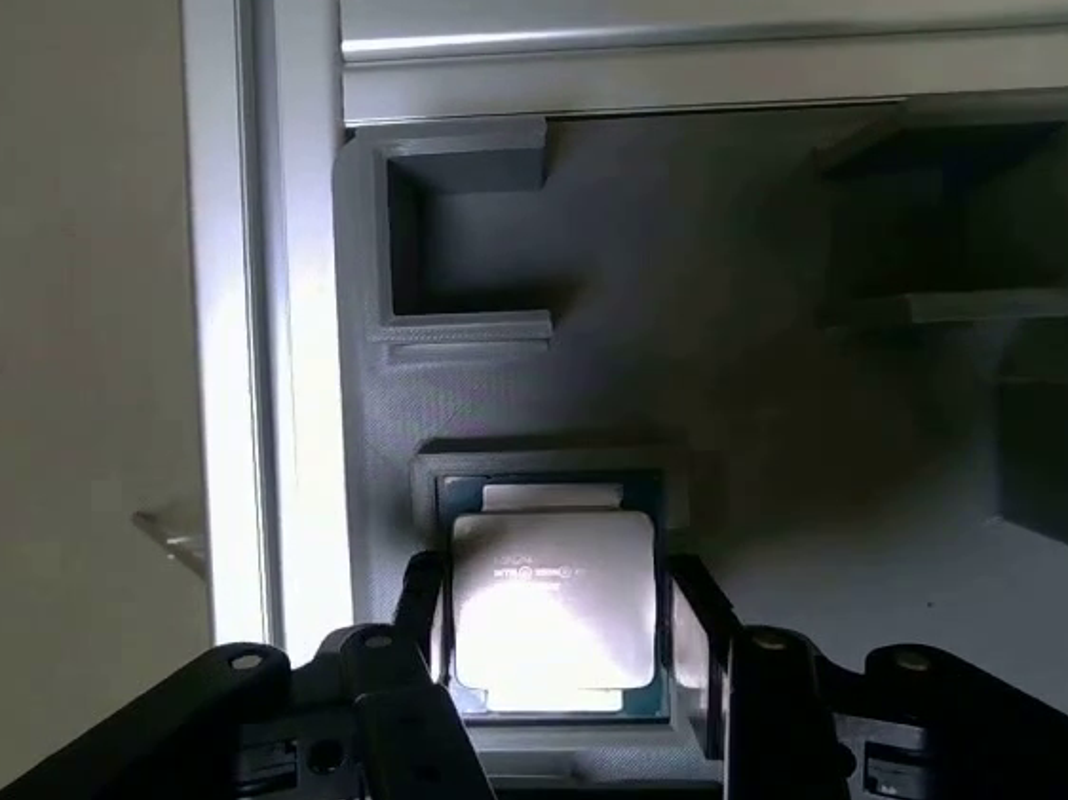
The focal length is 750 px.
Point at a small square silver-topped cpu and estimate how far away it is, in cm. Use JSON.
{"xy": [552, 586], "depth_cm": 15.3}
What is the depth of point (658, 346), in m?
0.17
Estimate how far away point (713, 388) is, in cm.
16.5
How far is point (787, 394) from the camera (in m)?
0.16
